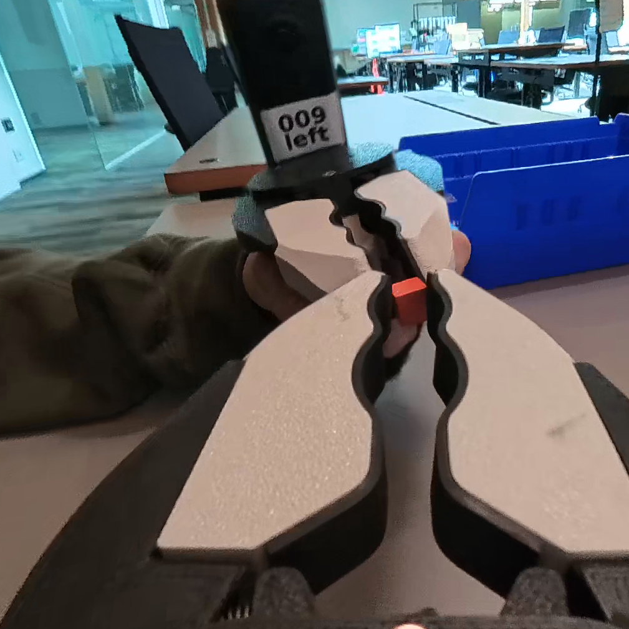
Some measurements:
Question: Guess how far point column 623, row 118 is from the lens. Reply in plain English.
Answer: The camera sees point column 623, row 118 at a depth of 53.5 cm.

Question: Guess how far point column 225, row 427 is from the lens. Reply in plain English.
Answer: The camera sees point column 225, row 427 at a depth of 8.5 cm.

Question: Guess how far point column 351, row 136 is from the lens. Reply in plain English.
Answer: The camera sees point column 351, row 136 at a depth of 98.3 cm.

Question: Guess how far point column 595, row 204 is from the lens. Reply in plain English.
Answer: The camera sees point column 595, row 204 at a depth of 37.2 cm.

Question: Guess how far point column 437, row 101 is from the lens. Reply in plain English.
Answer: The camera sees point column 437, row 101 at a depth of 141.7 cm.

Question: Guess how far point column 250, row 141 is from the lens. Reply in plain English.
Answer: The camera sees point column 250, row 141 at a depth of 104.3 cm.

